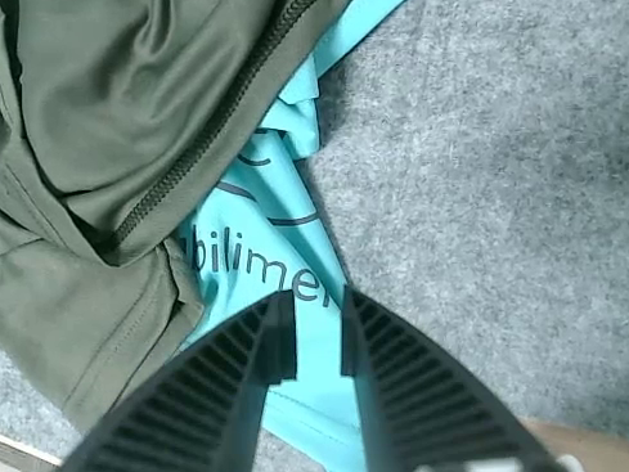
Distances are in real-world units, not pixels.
The vector from point (380, 185) to point (513, 443) has a length of 17 centimeters.
The picture puts point (356, 139) at a depth of 24 centimeters.
The range from the camera to point (582, 165) is 22 centimeters.
With point (537, 26) set to zero depth, point (26, 403) sits at 8 centimeters.
In this image, the depth of point (178, 304) is roughly 24 centimeters.
